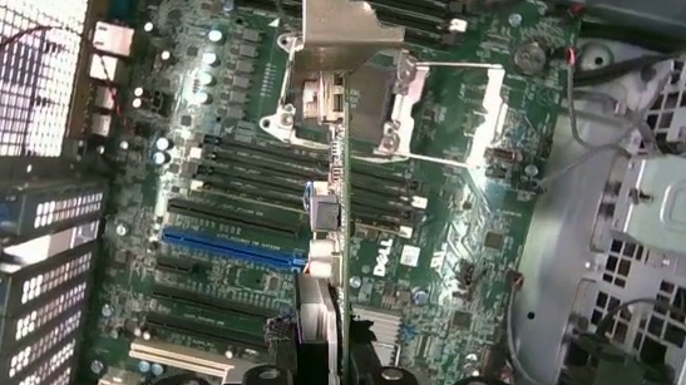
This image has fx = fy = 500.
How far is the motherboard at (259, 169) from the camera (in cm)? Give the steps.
Real span ≈ 29.6 cm
Edge pixels: (102, 143), (532, 215)
Span in the image = sqrt((532 - 102)^2 + (215 - 143)^2) = 436 px
Depth = focal length * real span / span in the image = 500 * 29.6 / 436 = 33.9 cm
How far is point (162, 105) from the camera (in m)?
0.333
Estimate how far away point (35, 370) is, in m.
0.281
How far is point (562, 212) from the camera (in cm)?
34.7
